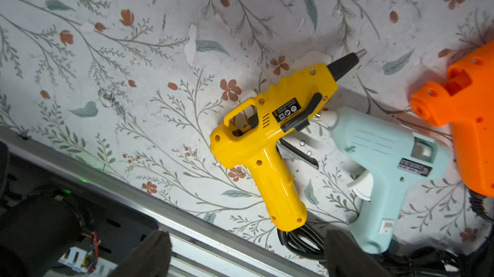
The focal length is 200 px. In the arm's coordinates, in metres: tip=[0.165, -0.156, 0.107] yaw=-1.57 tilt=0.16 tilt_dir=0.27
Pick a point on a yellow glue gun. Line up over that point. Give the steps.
Yellow glue gun: pixel (253, 147)
Spot straight below the gripper: (257, 163)
Offset right in the image ≈ -0.002 m
Offset up in the image ≈ 0.014 m
Image right, in the arm's axes = (cos(yaw), sin(yaw)) = (cos(-1.57), sin(-1.57)) = (0.001, -1.000)
Image up, in the arm's axes = (-sin(yaw), cos(yaw)) = (1.000, 0.001)
Move = offset right × image right + offset up × image up = -0.002 × (0.001, -1.000) + 0.014 × (1.000, 0.001) = (0.014, 0.002) m
Target = tip + move = (0.165, -0.156) + (0.014, 0.002) = (0.179, -0.154) m
Length of the move = √(0.014² + 0.002²) = 0.014 m
Lined up before the move (within 0.02 m)? 0.014 < 0.02, so yes
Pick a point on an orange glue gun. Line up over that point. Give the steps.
Orange glue gun: pixel (469, 103)
Spot straight below the gripper: (257, 163)
Offset right in the image ≈ 0.156 m
Offset up in the image ≈ 0.045 m
Image right, in the arm's axes = (cos(yaw), sin(yaw)) = (cos(-1.57), sin(-1.57)) = (0.001, -1.000)
Image up, in the arm's axes = (-sin(yaw), cos(yaw)) = (1.000, 0.001)
Move = offset right × image right + offset up × image up = 0.156 × (0.001, -1.000) + 0.045 × (1.000, 0.001) = (0.045, -0.156) m
Target = tip + move = (0.165, -0.156) + (0.045, -0.156) = (0.210, -0.312) m
Length of the move = √(0.045² + (-0.156)²) = 0.162 m
Lined up before the move (within 0.02 m)? 0.162 ≥ 0.02, so no
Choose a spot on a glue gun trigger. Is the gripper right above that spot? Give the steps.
Glue gun trigger: pixel (290, 152)
Spot straight below the gripper: (257, 163)
Offset right in the image ≈ 0.029 m
Offset up in the image ≈ -0.001 m
Image right, in the arm's axes = (cos(yaw), sin(yaw)) = (cos(-1.57), sin(-1.57)) = (0.001, -1.000)
Image up, in the arm's axes = (-sin(yaw), cos(yaw)) = (1.000, 0.001)
Move = offset right × image right + offset up × image up = 0.029 × (0.001, -1.000) + (-0.001) × (1.000, 0.001) = (-0.001, -0.029) m
Target = tip + move = (0.165, -0.156) + (-0.001, -0.029) = (0.164, -0.185) m
Length of the move = √((-0.001)² + (-0.029)²) = 0.029 m
Lined up (within 0.02 m)? 0.029 ≥ 0.02, so no
